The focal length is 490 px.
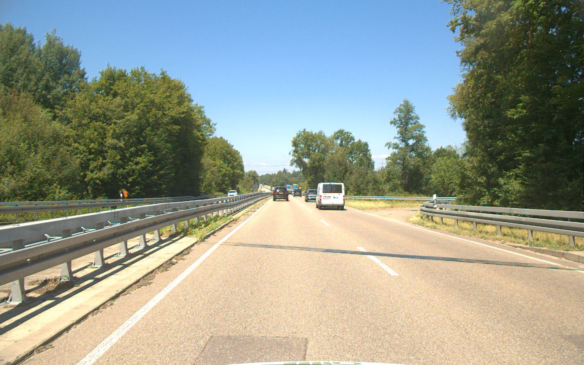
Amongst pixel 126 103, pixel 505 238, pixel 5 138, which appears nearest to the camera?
pixel 505 238

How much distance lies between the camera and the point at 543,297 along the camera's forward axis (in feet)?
22.8

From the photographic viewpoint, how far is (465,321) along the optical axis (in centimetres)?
572

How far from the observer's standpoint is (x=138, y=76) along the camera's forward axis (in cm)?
6139

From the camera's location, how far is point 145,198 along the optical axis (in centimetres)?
5728

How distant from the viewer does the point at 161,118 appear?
62.3m

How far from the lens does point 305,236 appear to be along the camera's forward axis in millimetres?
15431

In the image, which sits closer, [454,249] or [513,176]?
[454,249]

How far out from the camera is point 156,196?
62704 millimetres

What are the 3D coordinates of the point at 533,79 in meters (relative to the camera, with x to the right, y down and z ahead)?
(8.79, -3.53, 18.20)

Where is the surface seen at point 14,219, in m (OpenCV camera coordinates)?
(-14.17, 1.91, 24.62)

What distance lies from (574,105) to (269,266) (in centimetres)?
1249

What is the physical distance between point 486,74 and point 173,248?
15.6 meters

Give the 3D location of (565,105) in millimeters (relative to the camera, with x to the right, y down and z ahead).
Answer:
(9026, -2364, 16467)

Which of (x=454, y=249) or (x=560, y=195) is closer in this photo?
(x=454, y=249)

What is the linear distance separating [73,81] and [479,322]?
209 ft

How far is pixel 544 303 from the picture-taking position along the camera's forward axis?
661 centimetres

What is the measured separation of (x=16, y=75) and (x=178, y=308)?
58.7m

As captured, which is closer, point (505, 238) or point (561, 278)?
point (561, 278)

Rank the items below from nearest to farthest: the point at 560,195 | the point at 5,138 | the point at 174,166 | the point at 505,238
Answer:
the point at 505,238, the point at 560,195, the point at 5,138, the point at 174,166

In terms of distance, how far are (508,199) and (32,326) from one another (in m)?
17.8

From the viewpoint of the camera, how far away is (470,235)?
16.3 m

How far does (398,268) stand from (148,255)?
16.8 feet
